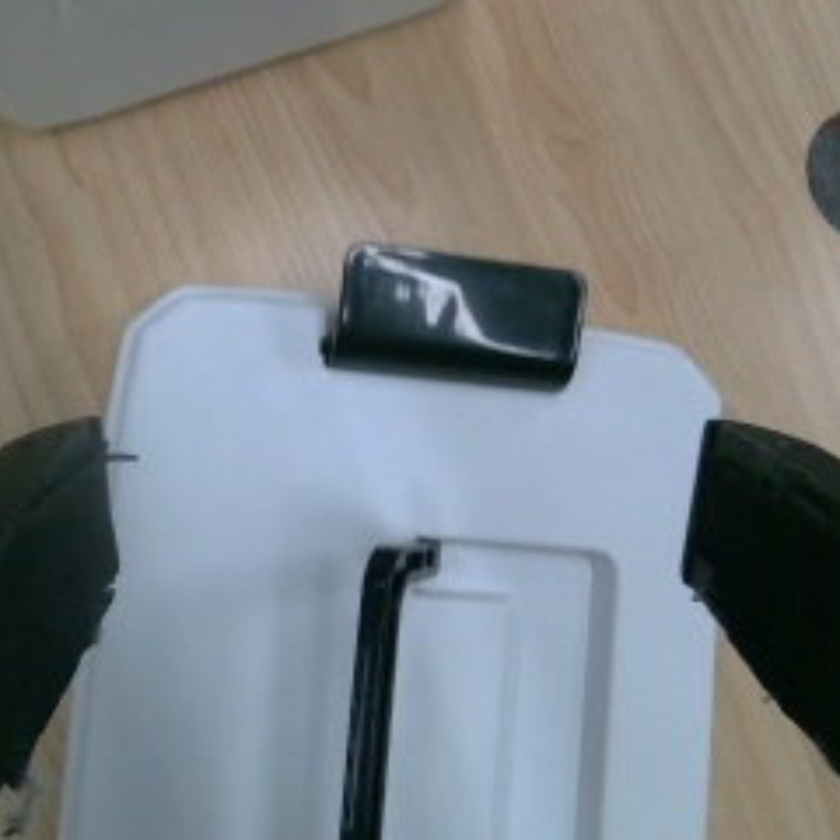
estimated width of the clip at <456, 313> (cm): 3
the clip at <456, 313> max extent (cm): 6
